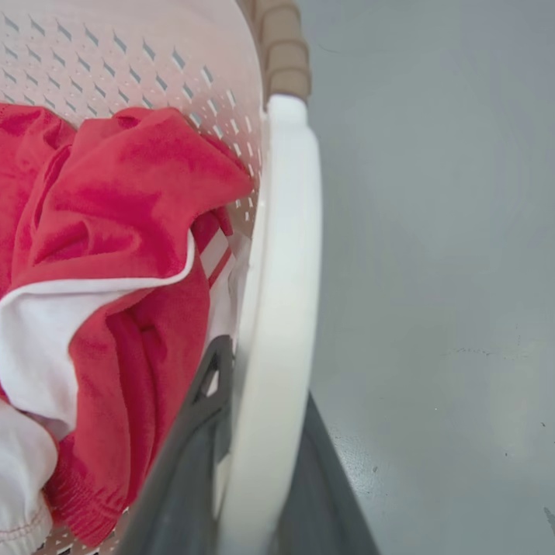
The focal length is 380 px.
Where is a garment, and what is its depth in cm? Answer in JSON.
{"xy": [81, 216], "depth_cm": 11.4}
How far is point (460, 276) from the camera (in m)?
0.196
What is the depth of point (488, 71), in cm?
20.0
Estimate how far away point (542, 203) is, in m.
0.192
